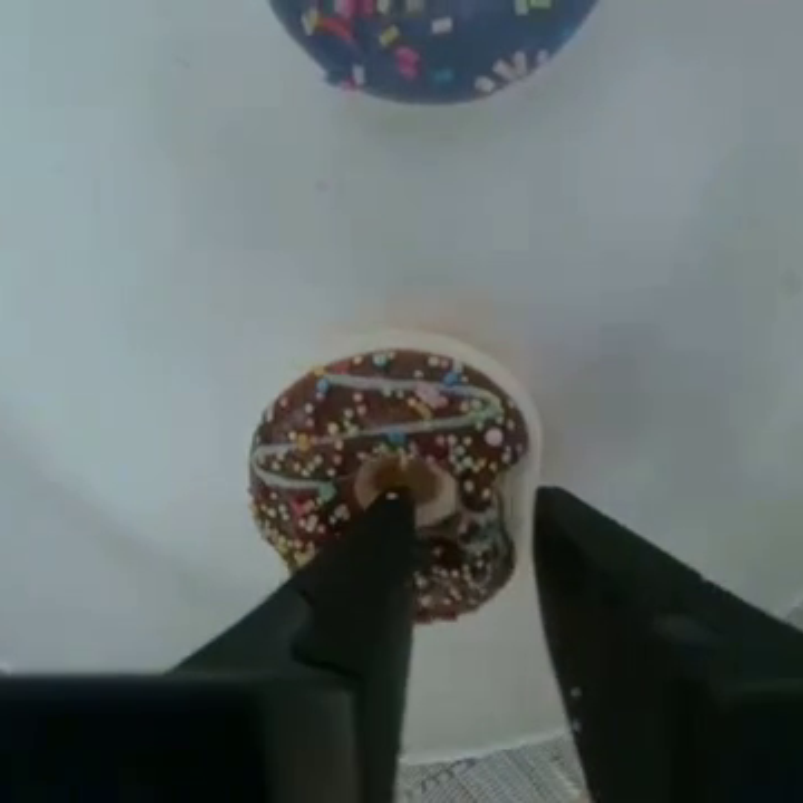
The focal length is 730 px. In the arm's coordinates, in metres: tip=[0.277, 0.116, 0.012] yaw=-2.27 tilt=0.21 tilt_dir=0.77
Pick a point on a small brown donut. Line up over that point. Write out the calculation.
Small brown donut: pixel (387, 482)
Spot straight below the gripper: (490, 525)
Offset right in the picture ≈ -0.014 m
Offset up in the picture ≈ 0.009 m
Picture right, in the arm's axes = (cos(yaw), sin(yaw)) = (cos(-2.27), sin(-2.27)) = (-0.644, -0.765)
Picture up, in the arm's axes = (-sin(yaw), cos(yaw)) = (0.765, -0.644)
Move = offset right · picture right + offset up · picture up = -0.014 · (-0.644, -0.765) + 0.009 · (0.765, -0.644) = (0.016, 0.005) m
Goal = tip + move = (0.277, 0.116) + (0.016, 0.005) = (0.293, 0.121) m
Distance to move = √(0.016² + 0.005²) = 0.017 m
Lined up before the move (within 0.02 m)? 0.017 < 0.02, so yes
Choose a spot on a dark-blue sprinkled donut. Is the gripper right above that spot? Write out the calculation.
Dark-blue sprinkled donut: pixel (422, 34)
Spot straight below the gripper: (490, 525)
Offset right in the picture ≈ -0.008 m
Offset up in the picture ≈ 0.066 m
Picture right, in the arm's axes = (cos(yaw), sin(yaw)) = (cos(-2.27), sin(-2.27)) = (-0.644, -0.765)
Picture up, in the arm's axes = (-sin(yaw), cos(yaw)) = (0.765, -0.644)
Move = offset right · picture right + offset up · picture up = -0.008 · (-0.644, -0.765) + 0.066 · (0.765, -0.644) = (0.056, -0.036) m
Goal = tip + move = (0.277, 0.116) + (0.056, -0.036) = (0.333, 0.080) m
Distance to move = √(0.056² + (-0.036)²) = 0.067 m
Lined up (within 0.02 m)? 0.067 ≥ 0.02, so no
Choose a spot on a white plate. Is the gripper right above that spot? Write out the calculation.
White plate: pixel (43, 335)
Spot straight below the gripper: (490, 525)
Offset right in the picture ≈ -0.080 m
Offset up in the picture ≈ 0.023 m
Picture right, in the arm's axes = (cos(yaw), sin(yaw)) = (cos(-2.27), sin(-2.27)) = (-0.644, -0.765)
Picture up, in the arm's axes = (-sin(yaw), cos(yaw)) = (0.765, -0.644)
Move = offset right · picture right + offset up · picture up = -0.080 · (-0.644, -0.765) + 0.023 · (0.765, -0.644) = (0.069, 0.046) m
Goal = tip + move = (0.277, 0.116) + (0.069, 0.046) = (0.346, 0.162) m
Distance to move = √(0.069² + 0.046²) = 0.083 m
Lined up (within 0.02 m)? 0.083 ≥ 0.02, so no
